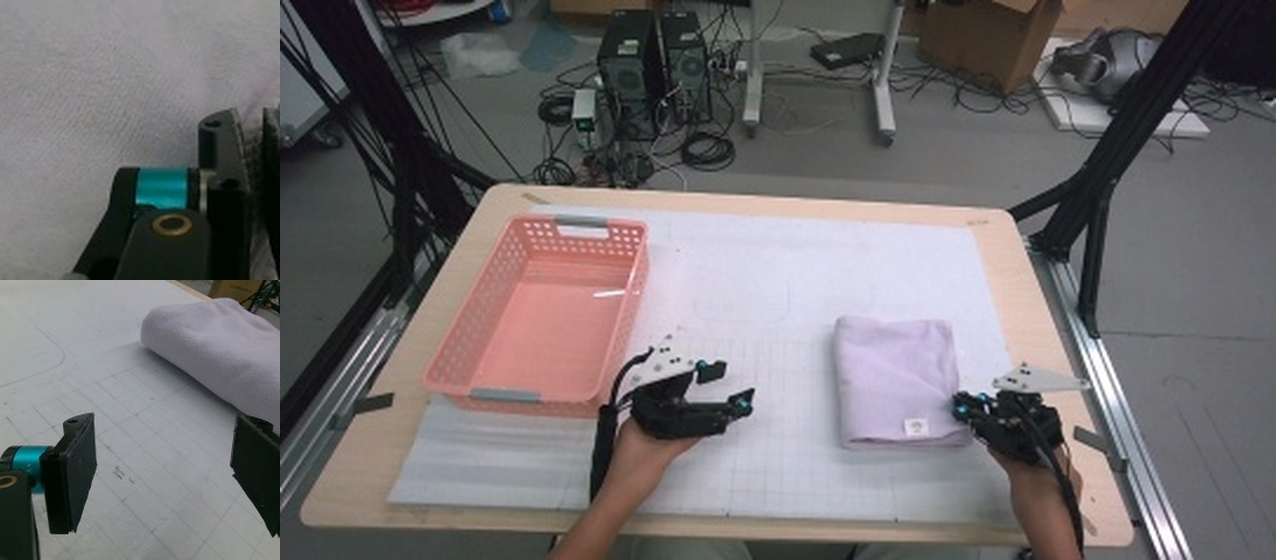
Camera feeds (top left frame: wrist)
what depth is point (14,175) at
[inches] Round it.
5 in
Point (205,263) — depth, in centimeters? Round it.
6 cm
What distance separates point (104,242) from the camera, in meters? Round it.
0.07 m
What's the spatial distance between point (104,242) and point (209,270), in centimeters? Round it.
2 cm
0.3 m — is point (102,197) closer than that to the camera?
yes
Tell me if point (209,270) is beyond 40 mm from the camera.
yes
